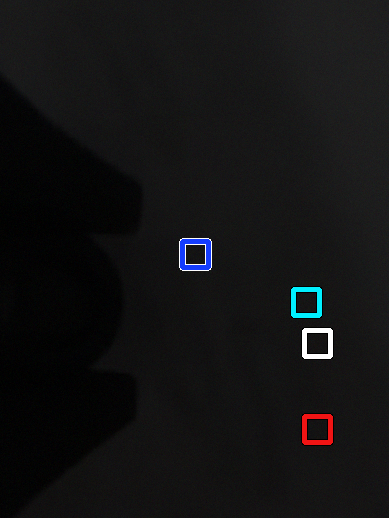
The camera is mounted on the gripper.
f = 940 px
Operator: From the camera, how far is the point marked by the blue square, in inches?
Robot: 5.2 in
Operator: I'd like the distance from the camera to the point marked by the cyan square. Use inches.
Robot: 5.0 in
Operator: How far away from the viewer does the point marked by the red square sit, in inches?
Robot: 5.0 in
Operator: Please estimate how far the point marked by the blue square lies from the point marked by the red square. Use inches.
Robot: 1.2 in
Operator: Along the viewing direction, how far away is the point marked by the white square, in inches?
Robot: 5.0 in
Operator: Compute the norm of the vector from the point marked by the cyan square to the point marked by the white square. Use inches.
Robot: 0.2 in
